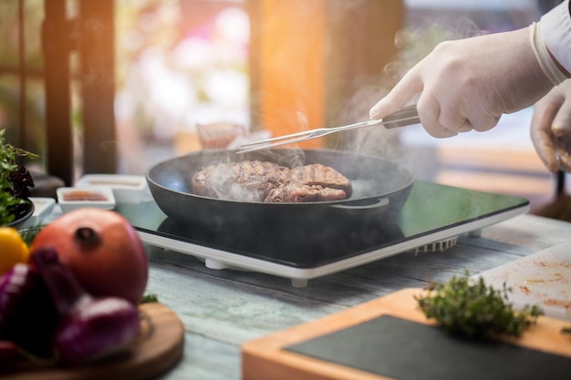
The black frying pan at (206, 210) and the metal meat fork at (387, 121) are twenty-three centimetres apart.
The white latex glove at (470, 83) and the red onion at (84, 314) are fifty centimetres apart.
The grilled meat piece at (270, 182) and the green thyme sprig at (475, 309) are thirty-five centimetres apart.
The spot at (399, 277) and the spot at (319, 210) are twelve centimetres apart.
